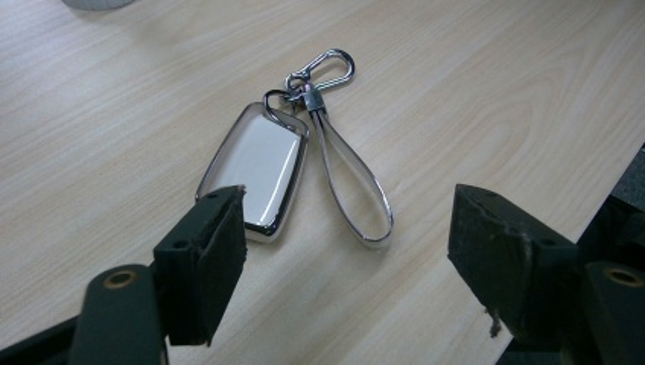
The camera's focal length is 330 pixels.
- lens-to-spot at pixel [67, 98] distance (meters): 0.181
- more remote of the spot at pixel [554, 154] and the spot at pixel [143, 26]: spot at pixel [143, 26]
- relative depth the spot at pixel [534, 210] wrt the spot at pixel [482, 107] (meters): -0.033
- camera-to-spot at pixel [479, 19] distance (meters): 0.244
